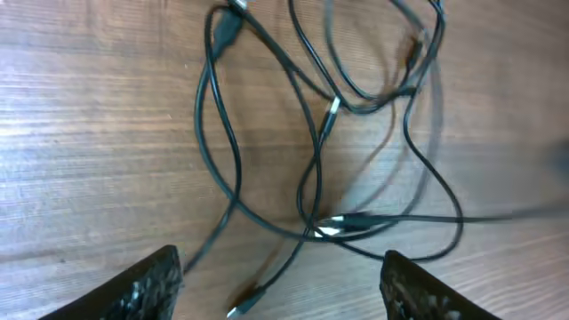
Along the viewing direction, how far away is the spot at 132,141? That's 16.5cm.
For this image, determine the depth of the spot at 164,34. Looks like 17.1cm.
In terms of distance to the camera, which is greater: the spot at 337,164 or the spot at 500,142? The spot at 500,142 lies farther out.
I want to know how far the spot at 198,34 is from the camera. Roughly 17.9cm.
From this vantage point, how far off is the spot at 57,68? Maybe 15.0cm.
Camera distance of the spot at 256,114? Estimated at 19.7cm.
